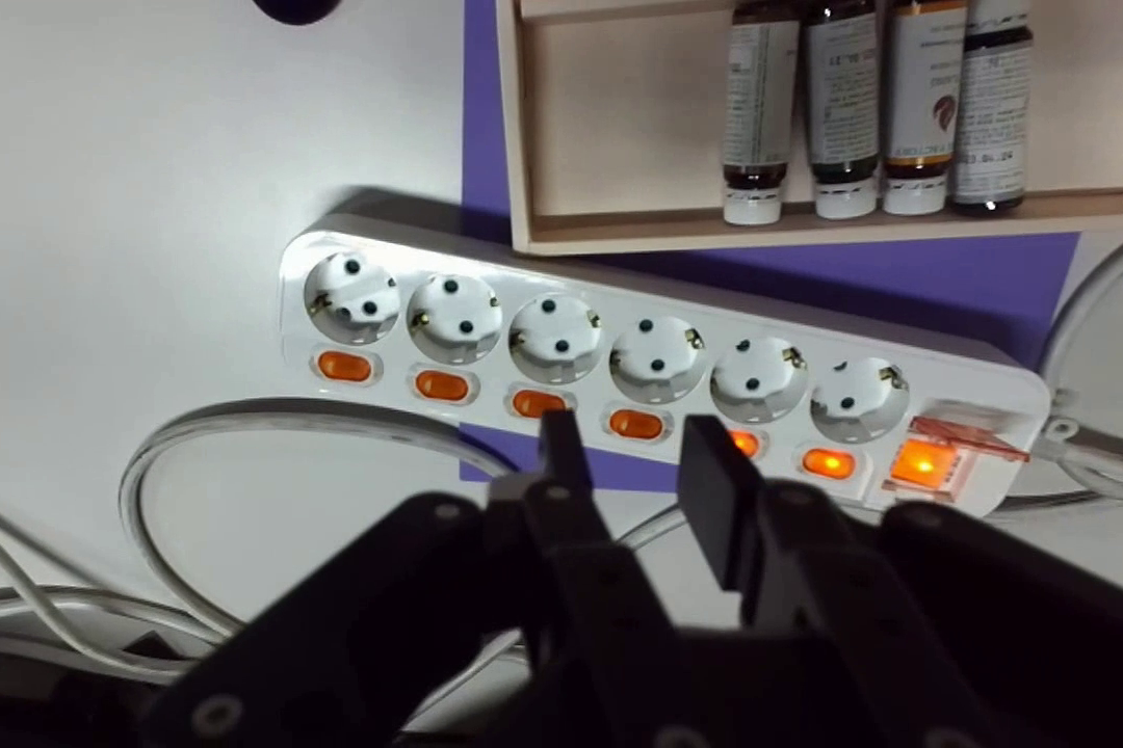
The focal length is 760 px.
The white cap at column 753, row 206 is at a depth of 30 centimeters.
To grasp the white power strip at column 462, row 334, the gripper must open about 8 centimeters.
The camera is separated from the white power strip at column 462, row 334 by 33 centimeters.
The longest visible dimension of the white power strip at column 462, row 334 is 31 centimeters.
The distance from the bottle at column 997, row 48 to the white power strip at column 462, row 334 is 23 centimeters.
